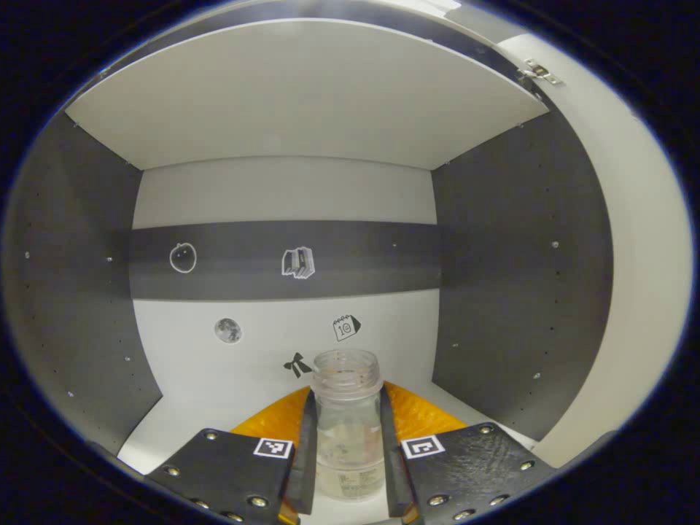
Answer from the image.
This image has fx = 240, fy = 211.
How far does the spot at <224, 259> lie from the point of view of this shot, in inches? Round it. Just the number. 11
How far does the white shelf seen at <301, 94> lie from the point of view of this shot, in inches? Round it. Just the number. 7
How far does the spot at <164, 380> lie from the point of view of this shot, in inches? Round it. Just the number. 9
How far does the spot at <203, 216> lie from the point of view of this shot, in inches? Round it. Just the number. 11
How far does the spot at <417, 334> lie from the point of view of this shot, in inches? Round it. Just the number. 14
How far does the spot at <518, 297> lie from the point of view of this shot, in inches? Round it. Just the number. 8
